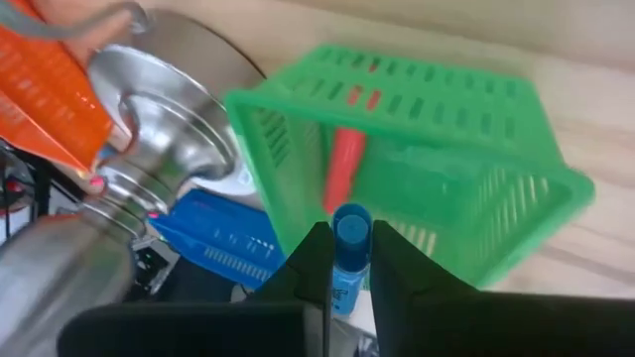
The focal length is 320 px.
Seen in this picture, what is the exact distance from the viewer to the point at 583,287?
0.711 ft

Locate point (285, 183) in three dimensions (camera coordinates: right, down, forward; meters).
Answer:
(-0.016, 0.002, 0.173)

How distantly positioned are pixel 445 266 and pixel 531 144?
12.8 cm

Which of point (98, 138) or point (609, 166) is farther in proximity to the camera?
point (98, 138)

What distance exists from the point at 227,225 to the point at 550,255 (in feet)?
0.858

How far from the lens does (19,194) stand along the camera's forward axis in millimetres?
570

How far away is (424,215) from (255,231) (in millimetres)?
166

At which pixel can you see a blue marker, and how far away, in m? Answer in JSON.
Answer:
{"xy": [349, 252], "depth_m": 0.094}

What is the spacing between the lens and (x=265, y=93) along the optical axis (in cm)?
10.3

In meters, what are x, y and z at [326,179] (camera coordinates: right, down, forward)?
(0.008, -0.001, 0.205)

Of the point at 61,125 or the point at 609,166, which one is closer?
the point at 609,166

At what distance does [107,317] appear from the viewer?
0.034 metres

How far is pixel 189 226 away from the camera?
1.033ft

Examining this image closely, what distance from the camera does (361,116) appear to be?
0.094 metres

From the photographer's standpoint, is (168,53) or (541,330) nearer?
(541,330)

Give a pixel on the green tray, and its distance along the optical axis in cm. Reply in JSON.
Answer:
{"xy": [418, 170], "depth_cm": 18.2}

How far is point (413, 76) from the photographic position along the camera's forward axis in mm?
118

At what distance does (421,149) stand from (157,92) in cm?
14.1

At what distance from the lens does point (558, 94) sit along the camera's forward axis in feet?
0.395
